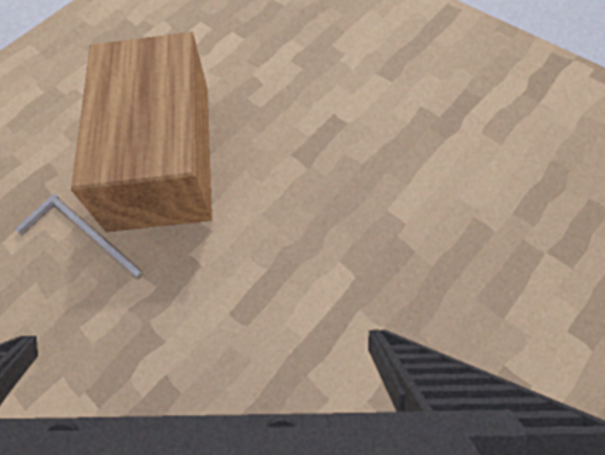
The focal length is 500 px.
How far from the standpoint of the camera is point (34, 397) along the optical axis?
0.17 meters

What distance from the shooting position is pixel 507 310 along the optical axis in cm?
18.3

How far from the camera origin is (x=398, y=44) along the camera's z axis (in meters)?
0.23

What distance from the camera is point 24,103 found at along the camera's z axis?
0.22 metres

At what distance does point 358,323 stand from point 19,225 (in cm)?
13.8

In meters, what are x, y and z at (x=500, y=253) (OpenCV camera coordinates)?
(0.070, 0.009, 0.191)

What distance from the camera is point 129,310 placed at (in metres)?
0.18

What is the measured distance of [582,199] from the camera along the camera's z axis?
0.657 feet

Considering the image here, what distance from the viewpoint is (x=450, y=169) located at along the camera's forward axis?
0.676ft

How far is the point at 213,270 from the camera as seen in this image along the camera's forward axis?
0.618 ft

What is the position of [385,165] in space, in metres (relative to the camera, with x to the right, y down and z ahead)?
(0.033, -0.026, 0.207)
